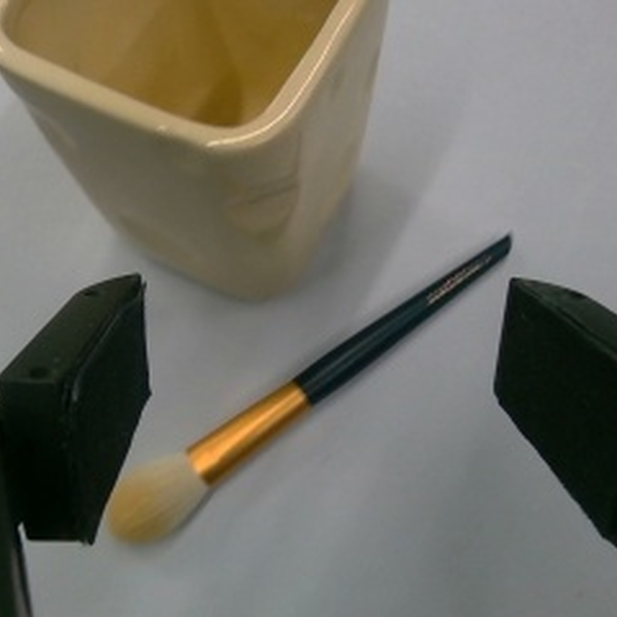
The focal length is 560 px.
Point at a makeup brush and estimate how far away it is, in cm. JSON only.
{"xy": [160, 494], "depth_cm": 19.4}
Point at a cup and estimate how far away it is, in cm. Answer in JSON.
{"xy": [196, 96], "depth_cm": 22.3}
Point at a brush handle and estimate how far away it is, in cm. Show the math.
Location: (361, 350)
Edges: (304, 391), (510, 237)
Span in the image = √((510 - 304)² + (391 - 237)²) = 257 px
Actual span ≈ 10.3 cm
Depth = focal length · actual span / span in the image = 560 · 10.3 / 257 = 22.4 cm
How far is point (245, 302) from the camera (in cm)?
22.4
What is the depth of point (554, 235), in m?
0.225
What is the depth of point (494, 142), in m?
0.238
